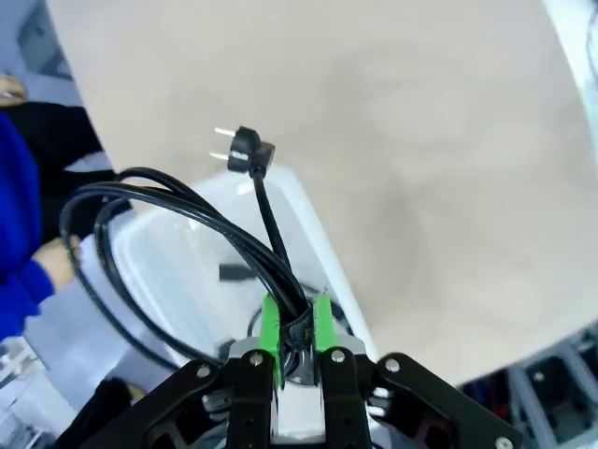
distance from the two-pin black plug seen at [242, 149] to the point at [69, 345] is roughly 222.7 centimeters
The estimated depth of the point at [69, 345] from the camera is 174.3 centimeters.
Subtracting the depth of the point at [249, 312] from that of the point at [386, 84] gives -10.9 centimeters.
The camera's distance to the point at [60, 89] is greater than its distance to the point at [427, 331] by 71.4 centimeters.
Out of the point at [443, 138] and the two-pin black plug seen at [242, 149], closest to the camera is the two-pin black plug seen at [242, 149].
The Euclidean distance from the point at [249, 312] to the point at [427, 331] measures 24.3 centimeters.
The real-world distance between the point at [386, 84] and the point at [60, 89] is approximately 147.5 centimeters.
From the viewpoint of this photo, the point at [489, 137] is 33.0 centimeters away.
